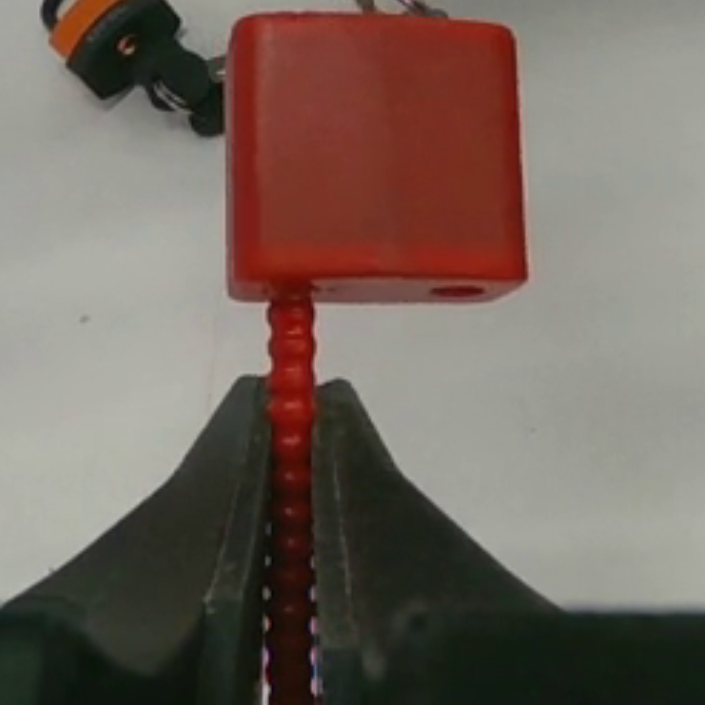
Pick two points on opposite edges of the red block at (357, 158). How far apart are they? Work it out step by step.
Physical size ≈ 3.2 cm
Opposite edges: (229, 158), (520, 158)
Apparent size = 520 - 229 = 291 px
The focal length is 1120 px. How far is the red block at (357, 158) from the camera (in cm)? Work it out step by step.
Distance from the camera = focal length · physical size / apparent size = 1120 · 3.2 / 291 = 12.3 cm
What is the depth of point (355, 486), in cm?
10.4
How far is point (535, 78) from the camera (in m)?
0.362
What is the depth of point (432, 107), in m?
0.122
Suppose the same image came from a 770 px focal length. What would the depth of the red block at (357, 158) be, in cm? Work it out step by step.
Distance from the camera = focal length · physical size / apparent size = 770 · 3.2 / 291 = 8.5 cm
